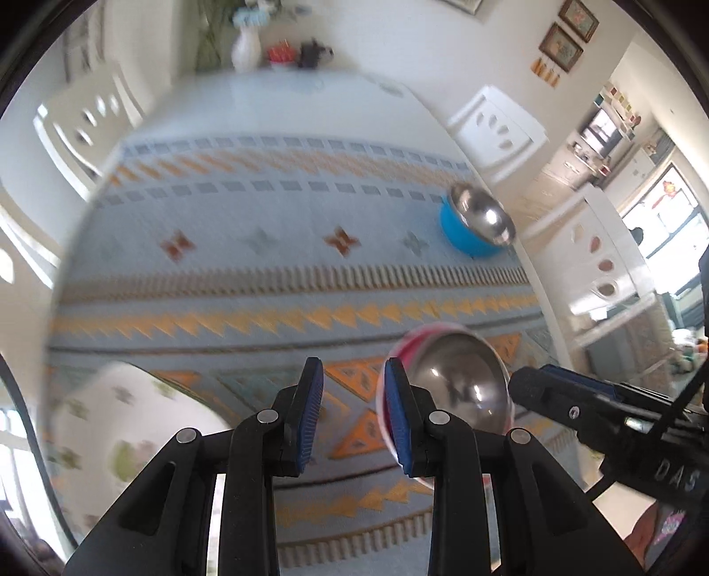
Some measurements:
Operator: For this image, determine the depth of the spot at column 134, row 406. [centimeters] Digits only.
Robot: 16
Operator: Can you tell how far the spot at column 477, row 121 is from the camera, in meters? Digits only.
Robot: 0.75
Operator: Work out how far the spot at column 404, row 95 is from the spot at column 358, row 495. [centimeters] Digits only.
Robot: 99
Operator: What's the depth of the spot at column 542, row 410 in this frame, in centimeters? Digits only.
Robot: 9
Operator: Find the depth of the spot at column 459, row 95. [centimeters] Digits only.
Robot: 85
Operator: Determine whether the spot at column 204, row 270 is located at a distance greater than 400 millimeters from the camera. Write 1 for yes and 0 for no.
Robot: 0
